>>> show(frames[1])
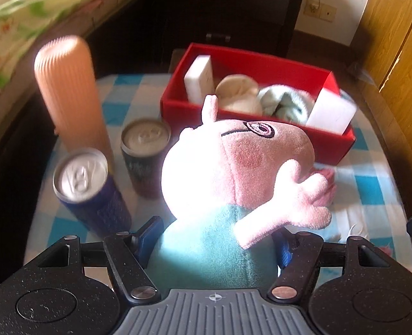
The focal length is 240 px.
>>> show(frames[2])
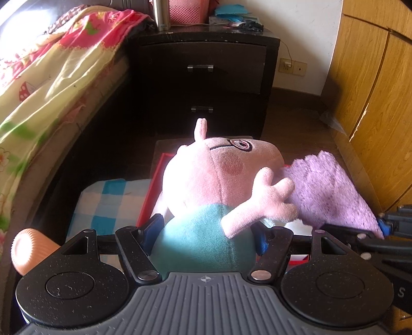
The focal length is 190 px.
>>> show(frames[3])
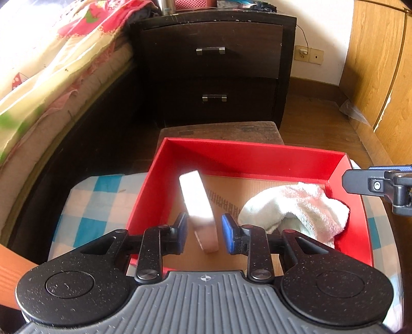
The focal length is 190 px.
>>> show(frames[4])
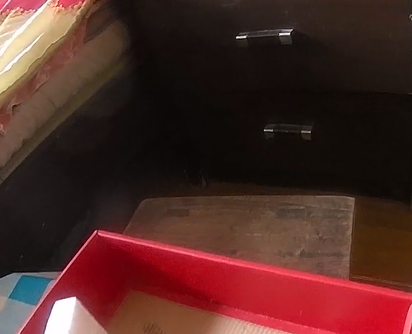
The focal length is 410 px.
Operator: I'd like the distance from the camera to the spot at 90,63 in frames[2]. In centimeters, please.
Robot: ~40.2cm
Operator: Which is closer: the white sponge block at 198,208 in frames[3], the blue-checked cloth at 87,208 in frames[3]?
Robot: the white sponge block
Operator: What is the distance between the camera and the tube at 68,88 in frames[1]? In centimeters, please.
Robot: ~18.0cm
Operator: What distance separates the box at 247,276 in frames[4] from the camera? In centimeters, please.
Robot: ~27.8cm
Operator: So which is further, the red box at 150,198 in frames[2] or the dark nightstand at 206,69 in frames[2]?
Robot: the dark nightstand
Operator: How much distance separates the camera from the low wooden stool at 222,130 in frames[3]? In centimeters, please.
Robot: ~40.7cm
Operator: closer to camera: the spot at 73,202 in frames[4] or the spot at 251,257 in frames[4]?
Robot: the spot at 251,257 in frames[4]
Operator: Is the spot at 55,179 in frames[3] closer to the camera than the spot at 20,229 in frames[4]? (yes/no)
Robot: yes
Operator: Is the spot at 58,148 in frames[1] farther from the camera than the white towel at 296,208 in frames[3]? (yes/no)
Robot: yes
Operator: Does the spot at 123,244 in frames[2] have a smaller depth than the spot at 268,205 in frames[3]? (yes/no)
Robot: yes
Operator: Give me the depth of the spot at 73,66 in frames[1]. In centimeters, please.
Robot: ~17.1cm
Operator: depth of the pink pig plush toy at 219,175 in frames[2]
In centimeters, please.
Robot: ~11.1cm
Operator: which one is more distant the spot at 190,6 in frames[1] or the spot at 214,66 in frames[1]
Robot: the spot at 190,6 in frames[1]
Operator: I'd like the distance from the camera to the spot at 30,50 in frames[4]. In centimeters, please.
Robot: ~55.0cm
